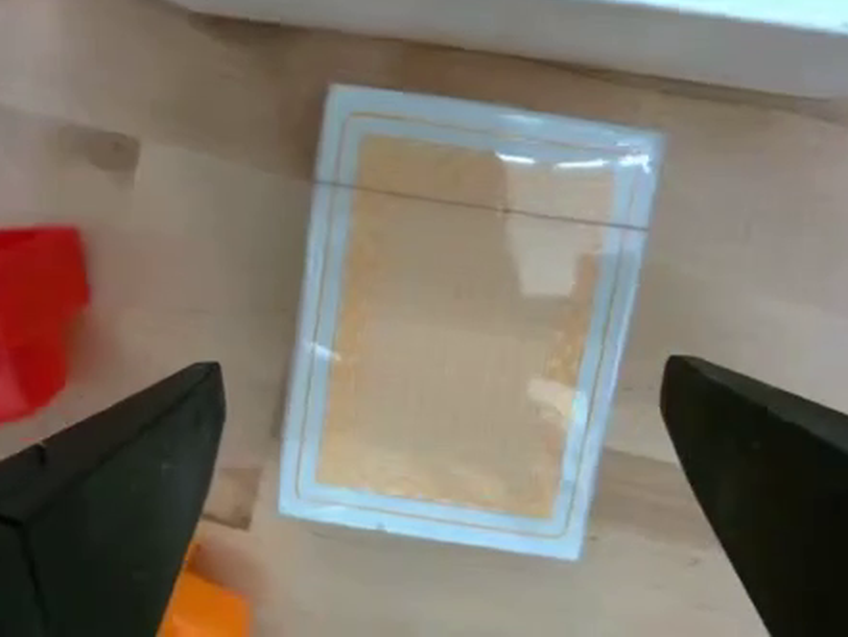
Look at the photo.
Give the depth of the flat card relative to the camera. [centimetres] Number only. 12.8
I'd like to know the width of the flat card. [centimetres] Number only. 6.6
